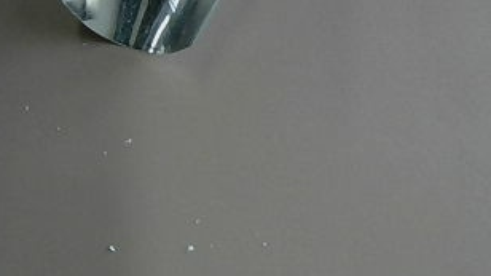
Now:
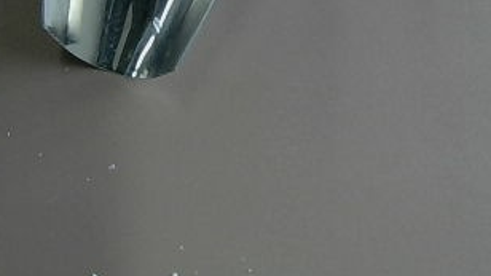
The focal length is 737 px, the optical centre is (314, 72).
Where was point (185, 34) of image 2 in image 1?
[201, 11]
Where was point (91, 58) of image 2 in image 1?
[109, 33]
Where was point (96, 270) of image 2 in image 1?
[114, 242]
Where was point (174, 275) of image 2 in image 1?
[190, 248]
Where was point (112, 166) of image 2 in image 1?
[129, 141]
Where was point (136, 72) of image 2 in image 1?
[153, 48]
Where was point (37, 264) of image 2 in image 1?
[55, 236]
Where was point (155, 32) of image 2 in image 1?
[171, 9]
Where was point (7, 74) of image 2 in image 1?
[25, 48]
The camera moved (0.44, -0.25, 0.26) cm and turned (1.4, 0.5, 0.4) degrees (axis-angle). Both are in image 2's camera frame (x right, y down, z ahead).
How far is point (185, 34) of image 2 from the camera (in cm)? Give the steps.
Match in image 1: (201, 11)
Lens distortion: small
Corrected for the turn = (201, 11) rotated by (-1.4, -0.5, -0.4) degrees = (194, 30)
Disparity in x = 194 - 185 = 9 px, too small to triangulate
Depth by eye ≈ 35.8 cm
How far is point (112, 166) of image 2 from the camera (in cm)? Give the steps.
Match in image 1: (129, 141)
Lens distortion: small
Corrected for the turn = (129, 141) rotated by (-1.4, -0.5, -0.4) degrees = (122, 161)
Disparity in x = 122 - 112 = 10 px
Pixels from centre = 122 - 314 = -192 px
Depth = (focal length × move right - pixels from centre × move ahead) / disparity = (737 × 0.44 - (-192) × 0.26) / 10 = (324.28 - (-49.92)) / 10 = 374.2 / 10 = 37.4 cm
